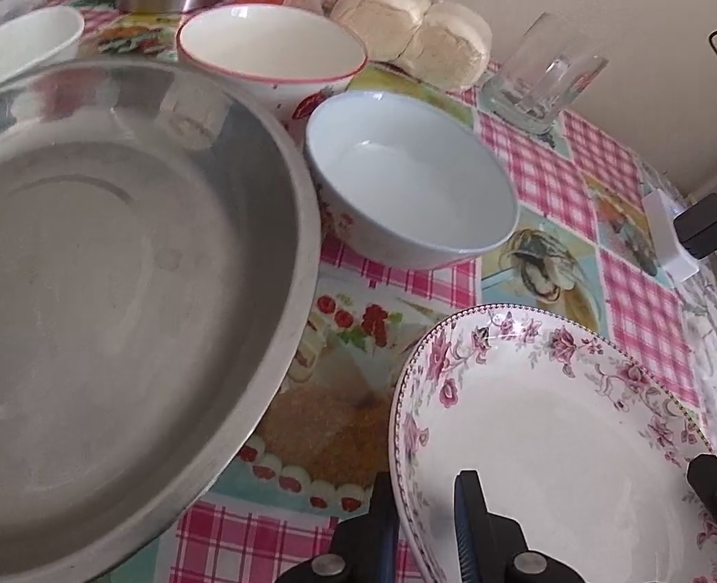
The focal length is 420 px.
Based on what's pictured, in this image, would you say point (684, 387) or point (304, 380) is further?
point (684, 387)

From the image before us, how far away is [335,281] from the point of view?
0.701 ft

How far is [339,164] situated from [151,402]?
14.6cm

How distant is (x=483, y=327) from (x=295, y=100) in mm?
148

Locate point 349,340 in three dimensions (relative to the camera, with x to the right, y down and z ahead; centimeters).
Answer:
(-0.4, 2.3, 19.8)

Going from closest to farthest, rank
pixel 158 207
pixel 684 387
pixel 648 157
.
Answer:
1. pixel 158 207
2. pixel 684 387
3. pixel 648 157

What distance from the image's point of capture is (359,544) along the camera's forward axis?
80 millimetres

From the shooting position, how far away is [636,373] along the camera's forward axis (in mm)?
173

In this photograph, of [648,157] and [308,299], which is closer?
[308,299]

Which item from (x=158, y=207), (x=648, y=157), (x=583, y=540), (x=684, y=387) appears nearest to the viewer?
(x=583, y=540)

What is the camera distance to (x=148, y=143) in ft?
0.603

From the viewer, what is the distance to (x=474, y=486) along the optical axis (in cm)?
10.1

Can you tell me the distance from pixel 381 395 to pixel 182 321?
94mm

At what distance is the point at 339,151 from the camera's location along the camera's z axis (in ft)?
0.706

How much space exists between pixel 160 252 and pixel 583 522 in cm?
20.4

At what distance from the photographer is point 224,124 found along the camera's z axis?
17.9cm

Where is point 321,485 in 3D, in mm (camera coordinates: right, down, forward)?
(-17, 77, 157)

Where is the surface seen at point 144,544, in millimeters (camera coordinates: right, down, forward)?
(-53, 55, 77)

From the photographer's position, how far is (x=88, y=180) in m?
0.167

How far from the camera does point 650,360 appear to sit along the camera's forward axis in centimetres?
27.4

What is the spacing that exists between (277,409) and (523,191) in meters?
0.257

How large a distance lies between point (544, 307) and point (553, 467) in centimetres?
13.4

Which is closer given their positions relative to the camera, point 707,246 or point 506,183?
point 506,183
